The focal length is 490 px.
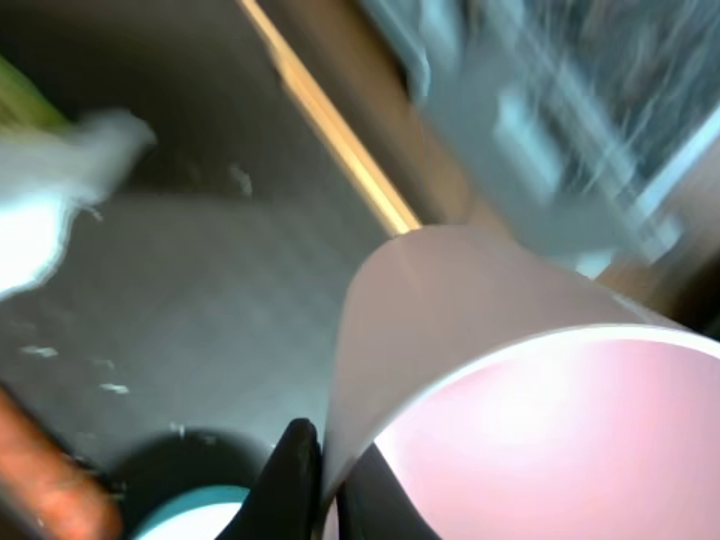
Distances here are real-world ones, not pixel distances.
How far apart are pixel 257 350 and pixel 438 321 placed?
21.9 cm

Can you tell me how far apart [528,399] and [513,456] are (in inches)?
0.59

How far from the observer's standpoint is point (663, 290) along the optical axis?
412mm

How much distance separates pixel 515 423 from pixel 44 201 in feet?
0.76

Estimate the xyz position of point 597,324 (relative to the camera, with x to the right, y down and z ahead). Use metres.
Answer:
(0.031, 0.007, 0.065)

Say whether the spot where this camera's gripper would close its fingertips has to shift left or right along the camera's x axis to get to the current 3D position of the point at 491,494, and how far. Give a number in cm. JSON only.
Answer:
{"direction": "right", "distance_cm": 4.1}

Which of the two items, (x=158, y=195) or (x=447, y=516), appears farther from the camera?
(x=158, y=195)

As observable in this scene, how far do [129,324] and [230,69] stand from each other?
0.512 feet

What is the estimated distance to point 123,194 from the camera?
25.7 centimetres

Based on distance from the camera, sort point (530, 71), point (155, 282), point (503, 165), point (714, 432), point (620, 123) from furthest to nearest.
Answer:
point (620, 123) → point (503, 165) → point (155, 282) → point (530, 71) → point (714, 432)

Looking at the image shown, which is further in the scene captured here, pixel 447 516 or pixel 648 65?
pixel 648 65

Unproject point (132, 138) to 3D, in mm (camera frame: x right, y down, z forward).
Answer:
(-124, -72, 256)

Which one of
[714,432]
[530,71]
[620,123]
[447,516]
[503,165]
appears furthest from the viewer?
[620,123]

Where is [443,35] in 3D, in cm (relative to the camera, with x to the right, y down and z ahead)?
(4.4, -12.6, 26.4)

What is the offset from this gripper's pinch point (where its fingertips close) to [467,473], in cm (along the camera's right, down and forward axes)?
(3.5, 1.9, 3.3)

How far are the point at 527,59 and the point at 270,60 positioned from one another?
0.14 metres

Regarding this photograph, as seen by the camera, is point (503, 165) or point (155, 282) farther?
point (503, 165)

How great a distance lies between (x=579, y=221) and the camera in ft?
0.93

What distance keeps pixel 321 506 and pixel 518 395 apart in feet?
0.24

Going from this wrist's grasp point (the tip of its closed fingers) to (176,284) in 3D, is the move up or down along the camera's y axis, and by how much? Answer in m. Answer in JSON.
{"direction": "up", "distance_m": 0.026}

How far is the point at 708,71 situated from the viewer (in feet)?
1.17

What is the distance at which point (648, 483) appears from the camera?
0.11 meters

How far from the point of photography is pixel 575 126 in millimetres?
245

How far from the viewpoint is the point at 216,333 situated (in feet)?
0.90

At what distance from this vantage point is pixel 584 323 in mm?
66

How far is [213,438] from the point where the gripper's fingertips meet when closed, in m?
0.21

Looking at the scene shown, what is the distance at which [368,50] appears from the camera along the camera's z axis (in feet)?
1.02
